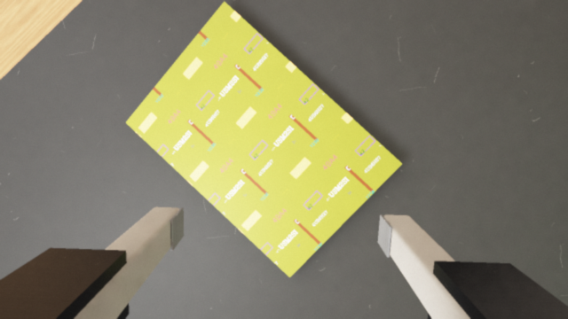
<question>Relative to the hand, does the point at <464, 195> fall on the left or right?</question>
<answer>Right</answer>
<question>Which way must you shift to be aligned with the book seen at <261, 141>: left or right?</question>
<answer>Left</answer>
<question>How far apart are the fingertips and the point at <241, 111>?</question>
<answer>21.1 centimetres</answer>
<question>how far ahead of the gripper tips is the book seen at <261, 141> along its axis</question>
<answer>19.7 centimetres</answer>
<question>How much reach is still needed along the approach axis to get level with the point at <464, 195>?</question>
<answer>18.2 centimetres</answer>
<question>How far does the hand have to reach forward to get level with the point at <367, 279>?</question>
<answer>18.4 centimetres</answer>
